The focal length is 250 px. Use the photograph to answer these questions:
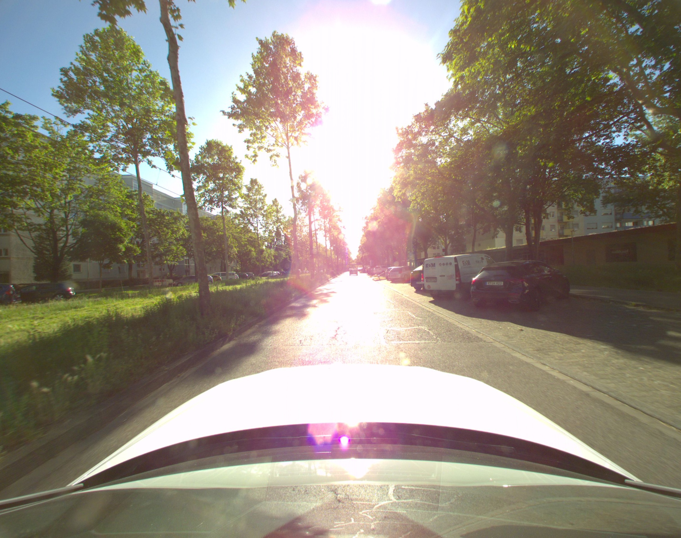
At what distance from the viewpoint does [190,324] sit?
5482mm

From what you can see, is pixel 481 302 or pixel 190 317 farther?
pixel 481 302

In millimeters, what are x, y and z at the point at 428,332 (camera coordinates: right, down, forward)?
(1961, 1502, 5994)

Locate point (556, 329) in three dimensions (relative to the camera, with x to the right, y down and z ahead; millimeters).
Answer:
(4551, 1316, 5482)

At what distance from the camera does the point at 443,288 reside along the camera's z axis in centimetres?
1066

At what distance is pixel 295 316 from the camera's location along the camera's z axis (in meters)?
8.29

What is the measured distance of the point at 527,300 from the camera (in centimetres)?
707

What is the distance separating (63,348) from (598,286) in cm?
1649

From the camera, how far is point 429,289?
441 inches

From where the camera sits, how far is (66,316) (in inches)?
371

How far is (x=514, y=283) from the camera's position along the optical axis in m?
7.24

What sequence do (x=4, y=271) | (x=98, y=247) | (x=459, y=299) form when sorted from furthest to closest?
1. (x=4, y=271)
2. (x=98, y=247)
3. (x=459, y=299)

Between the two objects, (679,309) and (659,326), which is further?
(679,309)

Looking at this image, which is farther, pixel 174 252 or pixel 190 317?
pixel 174 252

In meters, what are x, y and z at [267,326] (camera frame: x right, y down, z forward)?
(-2.11, 1.58, 6.88)

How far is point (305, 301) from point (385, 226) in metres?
32.2

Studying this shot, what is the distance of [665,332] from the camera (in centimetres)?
477

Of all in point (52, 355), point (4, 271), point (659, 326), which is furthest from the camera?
point (4, 271)

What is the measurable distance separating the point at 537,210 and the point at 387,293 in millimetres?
27039

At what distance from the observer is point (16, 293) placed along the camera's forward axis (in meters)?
17.3

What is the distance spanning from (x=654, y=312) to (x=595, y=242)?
33446 mm

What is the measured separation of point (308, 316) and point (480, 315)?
5.20 m

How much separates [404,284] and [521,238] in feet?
149
